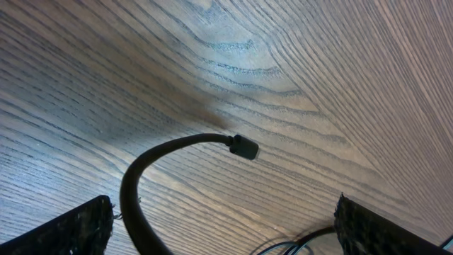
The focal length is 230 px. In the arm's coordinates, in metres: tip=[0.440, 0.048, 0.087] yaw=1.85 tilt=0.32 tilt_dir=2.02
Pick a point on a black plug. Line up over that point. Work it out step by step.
Black plug: at (244, 147)
Going straight down, the gripper lands at: (187, 125)
Offset right in the image ≈ 0.047 m
Offset up in the image ≈ -0.026 m
Image right, in the arm's axes = (cos(yaw), sin(yaw)) = (cos(1.85), sin(1.85)) = (-0.276, 0.961)
Image up, in the arm's axes = (-sin(yaw), cos(yaw)) = (-0.961, -0.276)
Move = offset right × image right + offset up × image up = 0.047 × (-0.276, 0.961) + (-0.026) × (-0.961, -0.276) = (0.012, 0.052) m
New position = tip + move = (0.440, 0.048) + (0.012, 0.052) = (0.452, 0.100) m
Distance to move = √(0.012² + 0.052²) = 0.053 m
Lined up to begin with (within 0.02 m)? 0.053 ≥ 0.02, so no
